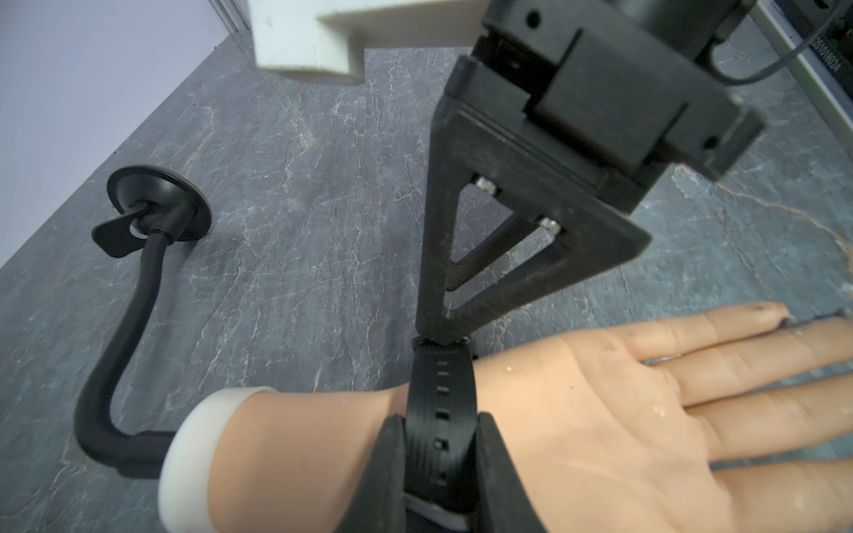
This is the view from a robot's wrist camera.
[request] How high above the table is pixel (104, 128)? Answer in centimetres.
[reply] about 1.6 cm
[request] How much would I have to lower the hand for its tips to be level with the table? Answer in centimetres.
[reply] about 6.1 cm
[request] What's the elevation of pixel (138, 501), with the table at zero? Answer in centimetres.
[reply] about 0.0 cm
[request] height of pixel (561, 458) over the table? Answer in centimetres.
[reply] about 4.7 cm
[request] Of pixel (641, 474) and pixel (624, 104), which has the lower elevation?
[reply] pixel (641, 474)
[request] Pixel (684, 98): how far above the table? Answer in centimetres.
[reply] about 12.5 cm
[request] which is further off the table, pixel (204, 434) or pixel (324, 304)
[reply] pixel (204, 434)
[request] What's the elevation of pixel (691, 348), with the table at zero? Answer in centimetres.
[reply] about 2.7 cm
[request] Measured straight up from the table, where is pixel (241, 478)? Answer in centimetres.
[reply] about 6.5 cm
